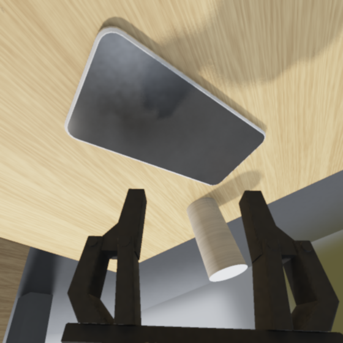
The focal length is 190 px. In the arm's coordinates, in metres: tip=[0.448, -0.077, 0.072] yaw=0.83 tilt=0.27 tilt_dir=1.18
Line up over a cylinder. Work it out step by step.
Cylinder: at (215, 240)
Going straight down, the gripper lands at: (170, 139)
Error right in the picture ≈ 0.036 m
Error up in the picture ≈ -0.103 m
Picture right, in the arm's axes = (cos(yaw), sin(yaw)) = (cos(0.83), sin(0.83)) = (0.675, 0.738)
Picture up, in the arm's axes = (-sin(yaw), cos(yaw)) = (-0.738, 0.675)
Move = error right * picture right + error up * picture up = 0.036 * (0.675, 0.738) + (-0.103) * (-0.738, 0.675) = (0.100, -0.043) m
New position = tip + move = (0.448, -0.077) + (0.100, -0.043) = (0.548, -0.120) m
Length of the move = sqrt(0.100^2 + (-0.043)^2) = 0.109 m
Lined up before moving (within 0.02 m)? 0.109 >= 0.02, so no
